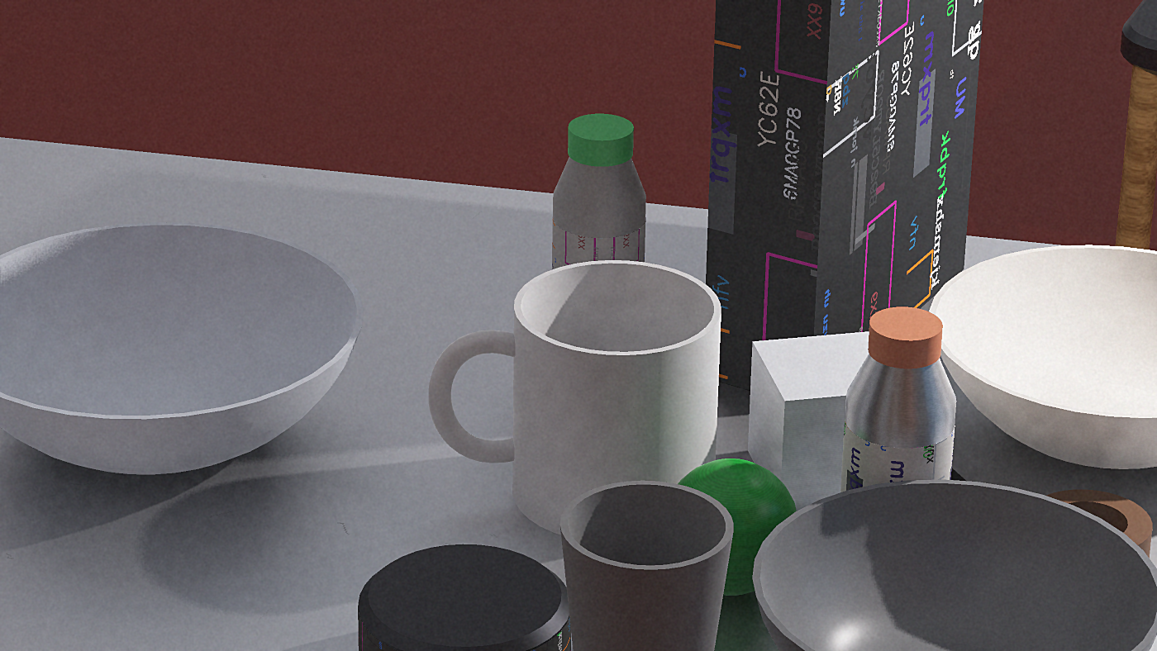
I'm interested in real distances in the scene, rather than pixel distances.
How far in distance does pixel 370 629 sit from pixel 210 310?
301 mm

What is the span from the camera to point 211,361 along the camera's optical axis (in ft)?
5.337

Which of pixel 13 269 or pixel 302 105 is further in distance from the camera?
pixel 302 105

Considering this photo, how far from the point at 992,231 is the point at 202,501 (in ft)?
6.950

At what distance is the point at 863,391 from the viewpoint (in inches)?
56.91

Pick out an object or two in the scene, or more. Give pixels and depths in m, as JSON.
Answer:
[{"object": "mug", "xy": [597, 393], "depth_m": 1.469}]

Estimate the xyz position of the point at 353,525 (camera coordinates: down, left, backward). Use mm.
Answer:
(86, 97, -1512)

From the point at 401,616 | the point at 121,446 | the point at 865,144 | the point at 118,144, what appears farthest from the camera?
the point at 118,144

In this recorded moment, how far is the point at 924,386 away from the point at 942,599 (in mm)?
88

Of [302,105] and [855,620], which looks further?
[302,105]

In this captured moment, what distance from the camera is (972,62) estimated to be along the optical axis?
1.678 m

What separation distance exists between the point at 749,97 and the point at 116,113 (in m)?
2.299

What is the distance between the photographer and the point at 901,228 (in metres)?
1.652

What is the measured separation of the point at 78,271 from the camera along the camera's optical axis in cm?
163.3

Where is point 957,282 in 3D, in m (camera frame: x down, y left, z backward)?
(-0.020, -0.174, -1.615)

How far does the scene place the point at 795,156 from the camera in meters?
1.559

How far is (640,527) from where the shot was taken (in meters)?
1.361

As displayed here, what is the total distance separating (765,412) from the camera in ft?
5.041
